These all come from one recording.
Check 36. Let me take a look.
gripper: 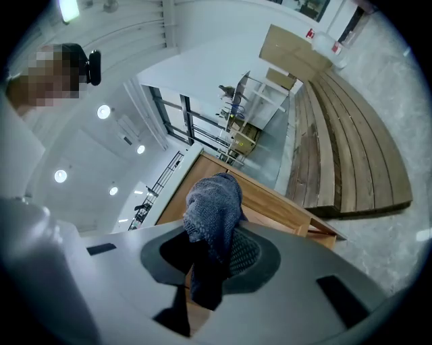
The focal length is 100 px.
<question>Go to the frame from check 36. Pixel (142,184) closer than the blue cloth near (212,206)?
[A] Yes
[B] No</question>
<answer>B</answer>
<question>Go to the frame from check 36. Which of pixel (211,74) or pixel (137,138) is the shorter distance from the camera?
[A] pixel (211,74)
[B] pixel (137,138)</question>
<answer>A</answer>
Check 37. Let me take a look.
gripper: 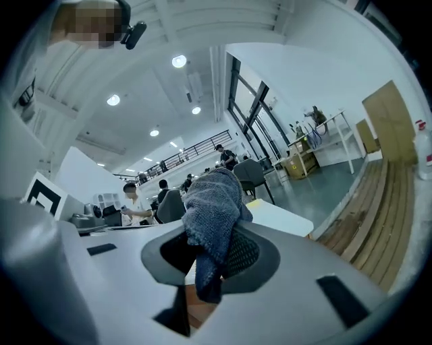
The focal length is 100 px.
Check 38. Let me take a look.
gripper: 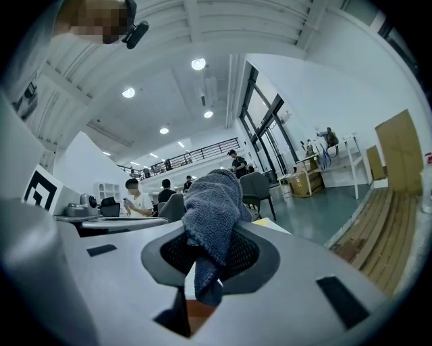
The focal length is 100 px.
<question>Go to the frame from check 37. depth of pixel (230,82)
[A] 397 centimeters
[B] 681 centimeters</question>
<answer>A</answer>
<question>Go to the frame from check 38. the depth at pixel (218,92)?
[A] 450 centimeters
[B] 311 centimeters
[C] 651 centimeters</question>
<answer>A</answer>
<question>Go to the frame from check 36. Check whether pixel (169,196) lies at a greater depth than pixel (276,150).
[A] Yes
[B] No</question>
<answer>B</answer>
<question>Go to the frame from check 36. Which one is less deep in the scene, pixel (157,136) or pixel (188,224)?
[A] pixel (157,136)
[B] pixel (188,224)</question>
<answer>B</answer>
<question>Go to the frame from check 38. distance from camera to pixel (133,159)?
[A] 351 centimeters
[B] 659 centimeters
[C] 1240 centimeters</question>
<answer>B</answer>
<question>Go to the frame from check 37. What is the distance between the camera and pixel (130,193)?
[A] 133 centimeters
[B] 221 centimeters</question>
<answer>A</answer>
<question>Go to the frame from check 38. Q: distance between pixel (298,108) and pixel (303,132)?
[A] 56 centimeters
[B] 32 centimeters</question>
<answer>A</answer>
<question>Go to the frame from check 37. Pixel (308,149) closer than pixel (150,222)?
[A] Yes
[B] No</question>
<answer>B</answer>
